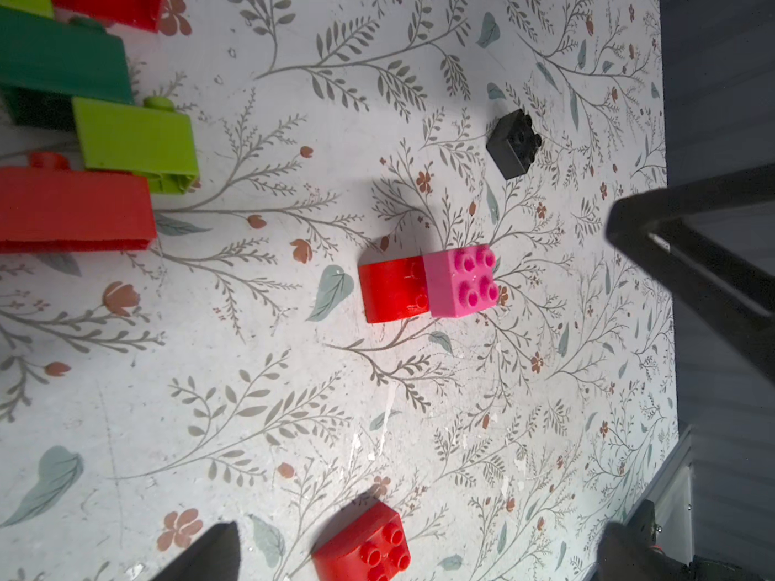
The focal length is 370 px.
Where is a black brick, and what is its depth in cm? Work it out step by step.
Pixel: (515, 143)
Endpoints: (500, 118), (528, 170)
Span in the image = sqrt((528 - 500)^2 + (170 - 118)^2) = 59 px
Actual span: about 4.2 cm
Distance from the camera = focal length * actual span / span in the image = 370 * 4.2 / 59 = 26.3 cm
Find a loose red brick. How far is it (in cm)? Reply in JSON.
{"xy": [361, 556], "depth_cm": 19.8}
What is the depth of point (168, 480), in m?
0.156
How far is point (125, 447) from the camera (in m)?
0.146
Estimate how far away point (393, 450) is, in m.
0.233
